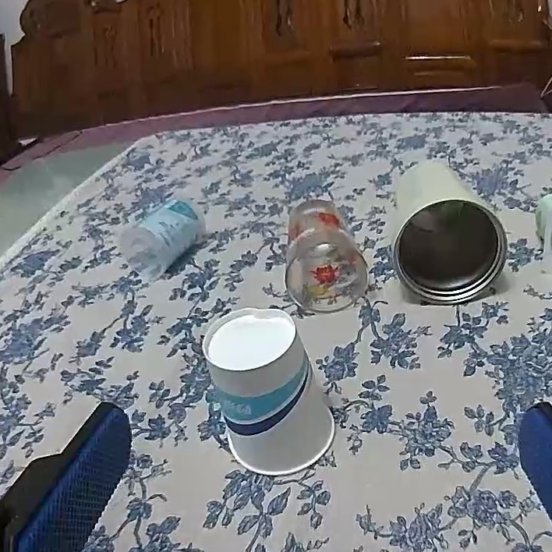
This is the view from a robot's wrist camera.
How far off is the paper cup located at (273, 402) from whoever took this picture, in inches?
10 in

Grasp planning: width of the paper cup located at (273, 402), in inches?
2 in

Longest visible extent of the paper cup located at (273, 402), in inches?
4 in

